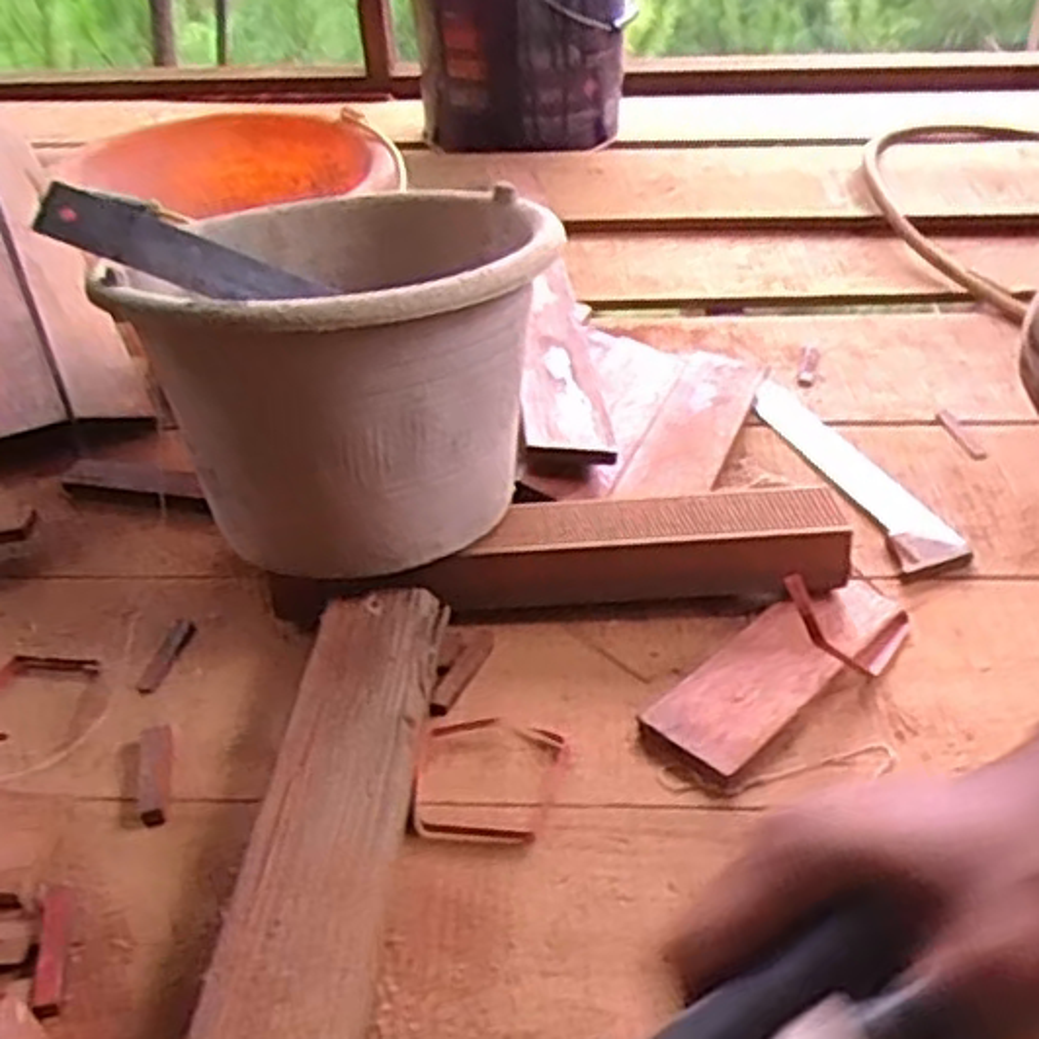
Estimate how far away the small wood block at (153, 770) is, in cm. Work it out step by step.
Endpoints: (157, 725), (151, 827)
Physical span ≈ 5.7 cm
Span in pixels = √((157 - 151)² + (827 - 725)²) = 102 px
Focal length ≈ 1080 px
Depth = focal length · physical span / span in pixels = 1080 · 5.7 / 102 = 60.4 cm
